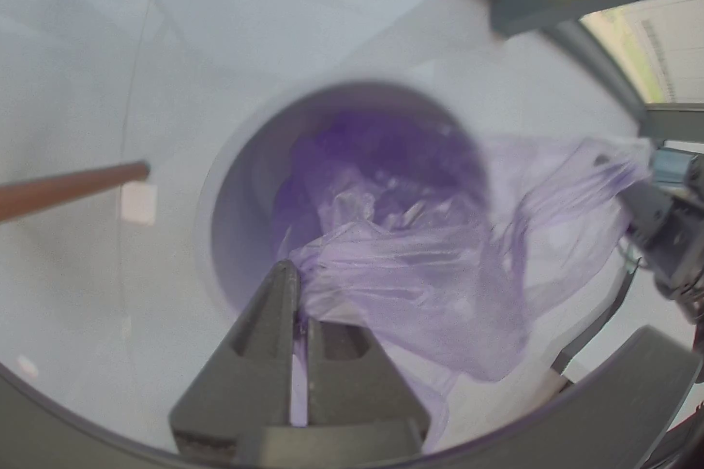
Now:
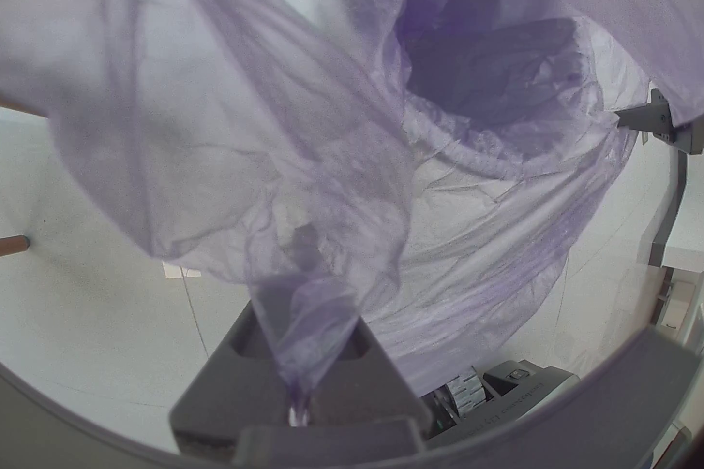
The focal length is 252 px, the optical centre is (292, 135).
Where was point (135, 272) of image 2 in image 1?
[84, 252]
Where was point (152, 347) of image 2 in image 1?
[86, 307]
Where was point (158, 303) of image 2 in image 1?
[97, 279]
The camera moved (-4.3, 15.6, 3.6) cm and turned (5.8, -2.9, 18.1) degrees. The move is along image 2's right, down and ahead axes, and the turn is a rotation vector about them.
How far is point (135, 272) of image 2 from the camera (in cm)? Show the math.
In image 1: (84, 252)
Lens distortion: too large to triangulate
Estimated depth ≈ 30.9 cm
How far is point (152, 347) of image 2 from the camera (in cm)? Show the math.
In image 1: (86, 307)
Lens distortion: too large to triangulate
Estimated depth ≈ 30.0 cm
